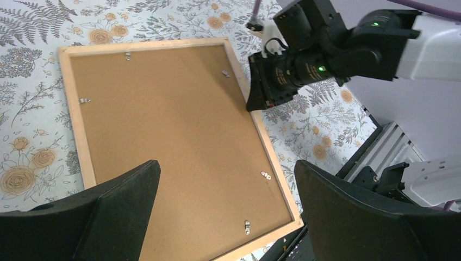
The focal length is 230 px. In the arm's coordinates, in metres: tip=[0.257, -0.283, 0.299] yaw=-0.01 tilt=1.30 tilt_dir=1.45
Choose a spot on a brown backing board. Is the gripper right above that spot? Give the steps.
Brown backing board: at (165, 114)
Where the gripper would land: (169, 205)
Gap right in the picture ≈ -0.026 m
Gap up in the picture ≈ 0.167 m
Picture right, in the arm's axes = (cos(yaw), sin(yaw)) = (cos(-0.01), sin(-0.01)) = (1.000, -0.010)
Picture up, in the arm's axes = (-sin(yaw), cos(yaw)) = (0.010, 1.000)
Move = gap right · picture right + gap up · picture up = -0.026 · (1.000, -0.010) + 0.167 · (0.010, 1.000) = (-0.024, 0.167) m
Target = tip + move = (0.257, -0.283) + (-0.024, 0.167) = (0.233, -0.116) m
Distance to move = √((-0.024)² + 0.167²) = 0.169 m
Lined up (within 0.02 m)? 0.169 ≥ 0.02, so no
